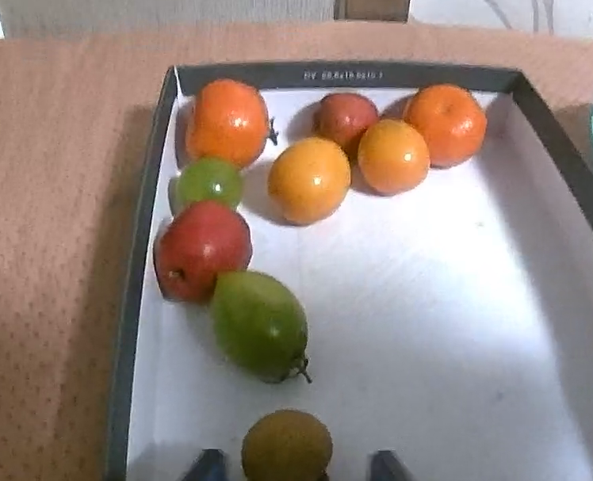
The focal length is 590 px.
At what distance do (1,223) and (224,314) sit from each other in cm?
13.6

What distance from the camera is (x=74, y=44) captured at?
389mm

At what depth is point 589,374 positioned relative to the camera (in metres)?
0.20

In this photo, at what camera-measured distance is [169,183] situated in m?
0.24

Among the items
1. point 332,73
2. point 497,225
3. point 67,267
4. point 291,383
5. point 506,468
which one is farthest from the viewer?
point 332,73

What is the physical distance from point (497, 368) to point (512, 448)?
3.2cm

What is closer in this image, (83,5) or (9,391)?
(9,391)

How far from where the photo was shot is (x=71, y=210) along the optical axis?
10.13 inches

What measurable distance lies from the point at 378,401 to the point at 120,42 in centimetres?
31.3

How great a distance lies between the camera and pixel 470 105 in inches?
10.46

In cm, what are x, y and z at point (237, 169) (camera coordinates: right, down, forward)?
(-2.5, -3.0, 24.9)

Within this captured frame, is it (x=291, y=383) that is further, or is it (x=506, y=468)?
(x=291, y=383)

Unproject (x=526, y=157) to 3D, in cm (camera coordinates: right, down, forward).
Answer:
(10.9, -4.2, 26.9)

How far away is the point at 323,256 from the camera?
235 millimetres

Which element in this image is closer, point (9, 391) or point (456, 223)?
point (9, 391)

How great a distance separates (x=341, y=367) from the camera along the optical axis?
0.20 metres

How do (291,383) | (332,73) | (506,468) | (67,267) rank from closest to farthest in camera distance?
1. (506,468)
2. (291,383)
3. (67,267)
4. (332,73)

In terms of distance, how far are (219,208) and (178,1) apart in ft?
1.00

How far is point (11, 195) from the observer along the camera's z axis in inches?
10.49

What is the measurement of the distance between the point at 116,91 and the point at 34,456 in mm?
228

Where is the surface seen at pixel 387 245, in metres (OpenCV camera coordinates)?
(0.037, 0.002, 0.241)

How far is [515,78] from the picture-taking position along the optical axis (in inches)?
11.00

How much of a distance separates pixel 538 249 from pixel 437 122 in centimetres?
7.3
